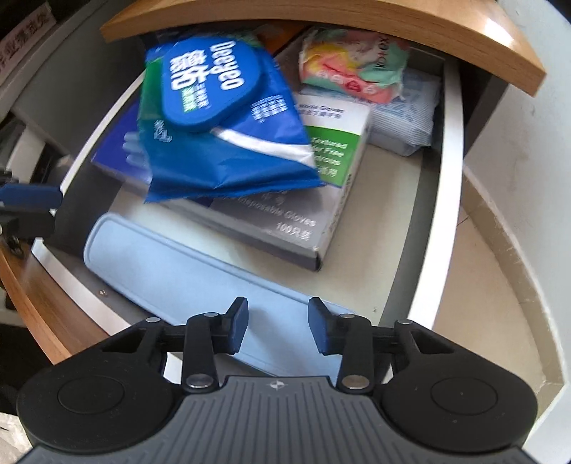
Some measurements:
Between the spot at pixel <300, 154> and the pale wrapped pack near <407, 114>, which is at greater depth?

the pale wrapped pack near <407, 114>

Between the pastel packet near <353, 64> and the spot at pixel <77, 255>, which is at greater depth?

the spot at pixel <77, 255>

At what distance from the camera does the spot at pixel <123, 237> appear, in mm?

201 mm

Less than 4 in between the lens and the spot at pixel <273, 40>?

no

